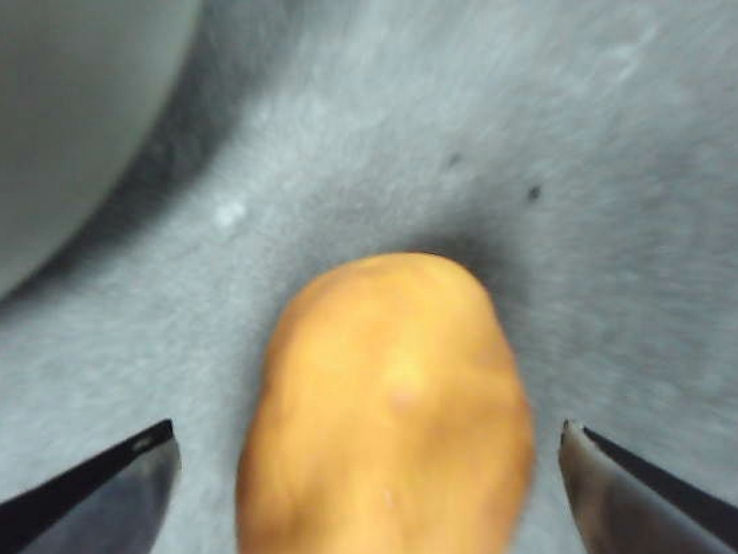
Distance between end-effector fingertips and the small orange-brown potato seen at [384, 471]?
approx 1.2 in
